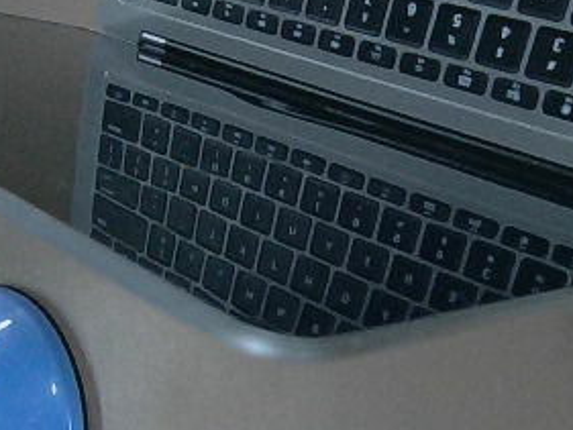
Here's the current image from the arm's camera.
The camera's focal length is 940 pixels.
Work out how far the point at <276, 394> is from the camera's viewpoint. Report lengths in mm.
About 379 mm
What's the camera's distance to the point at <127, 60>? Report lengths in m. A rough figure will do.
About 0.36 m
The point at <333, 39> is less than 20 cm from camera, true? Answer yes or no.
No
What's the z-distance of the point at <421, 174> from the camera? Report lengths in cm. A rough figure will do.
About 32 cm
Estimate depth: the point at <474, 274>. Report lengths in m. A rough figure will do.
About 0.16 m
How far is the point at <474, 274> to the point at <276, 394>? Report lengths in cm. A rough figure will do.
About 23 cm
